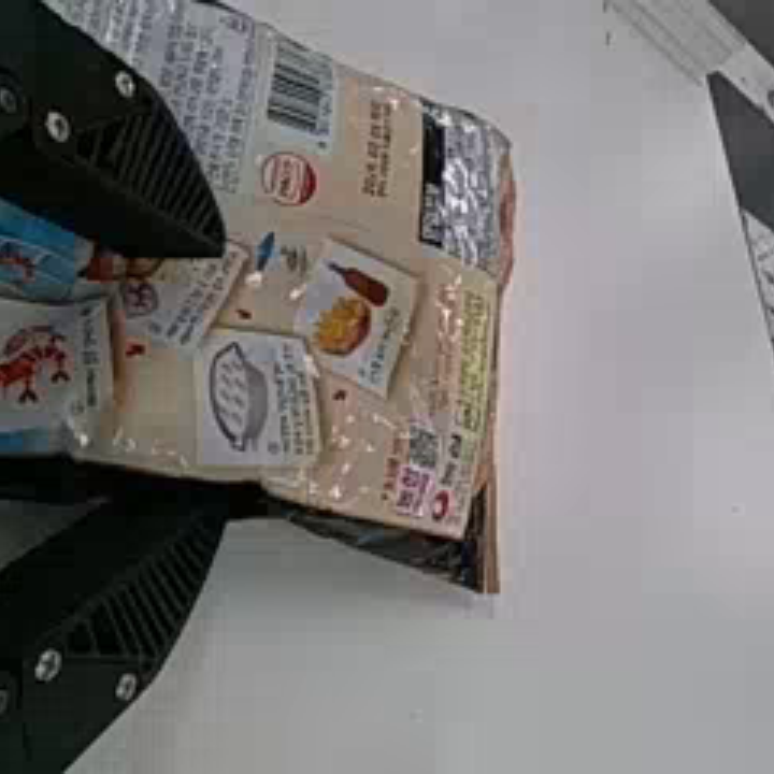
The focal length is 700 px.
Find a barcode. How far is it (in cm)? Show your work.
Pixel: (304, 72)
Edges: (271, 84), (329, 92)
Size in pixels = √((329 - 271)² + (92 - 84)²) = 59 px
Real size ≈ 1.6 cm
Depth = focal length · real size / size in pixels = 700 · 1.6 / 59 = 19.0 cm
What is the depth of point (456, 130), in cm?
23.2
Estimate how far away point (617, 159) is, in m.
0.434
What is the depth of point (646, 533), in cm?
31.3
